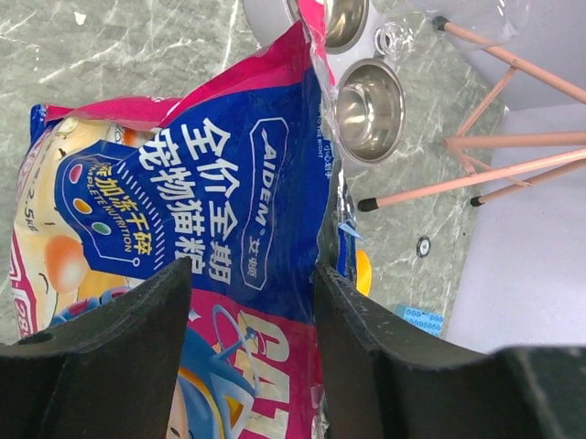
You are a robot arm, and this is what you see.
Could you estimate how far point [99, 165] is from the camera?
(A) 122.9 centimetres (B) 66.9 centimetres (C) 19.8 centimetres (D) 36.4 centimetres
(C)
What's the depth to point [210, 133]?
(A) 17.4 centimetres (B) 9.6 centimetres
(A)
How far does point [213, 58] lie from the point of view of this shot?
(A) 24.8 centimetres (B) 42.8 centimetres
(B)
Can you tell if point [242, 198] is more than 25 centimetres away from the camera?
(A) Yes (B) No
(B)
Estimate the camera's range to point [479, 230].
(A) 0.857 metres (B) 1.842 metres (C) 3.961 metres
(A)
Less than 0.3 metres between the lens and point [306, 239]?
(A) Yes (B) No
(A)
